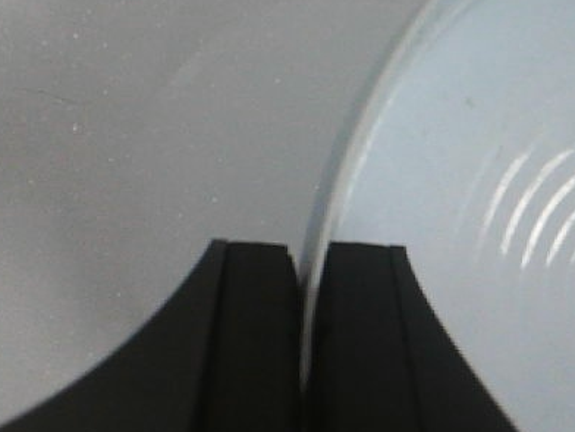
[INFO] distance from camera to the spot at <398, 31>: 206 mm
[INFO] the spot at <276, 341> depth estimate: 92 mm
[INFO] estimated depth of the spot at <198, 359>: 85 mm
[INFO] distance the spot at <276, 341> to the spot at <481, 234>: 73 mm
